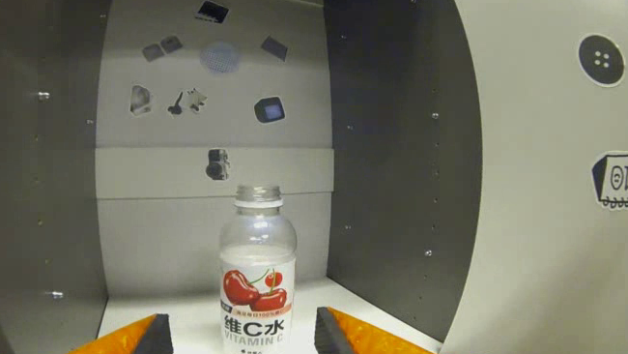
> Could you estimate how far the spot at pixel 42,123 is from the camera?
(A) 104 millimetres
(B) 241 millimetres
(C) 367 millimetres
(D) 159 millimetres
(D) 159 millimetres
> Could you estimate how far the spot at pixel 465,67 is from the camera?
(A) 2098 millimetres
(B) 272 millimetres
(C) 1062 millimetres
(D) 537 millimetres
(B) 272 millimetres
> Could you estimate how far the spot at pixel 15,1 is from the camera?
(A) 79 millimetres
(B) 133 millimetres
(A) 79 millimetres
> Could you estimate how far the spot at pixel 412,165 is from the camera?
(A) 756 millimetres
(B) 357 millimetres
(B) 357 millimetres
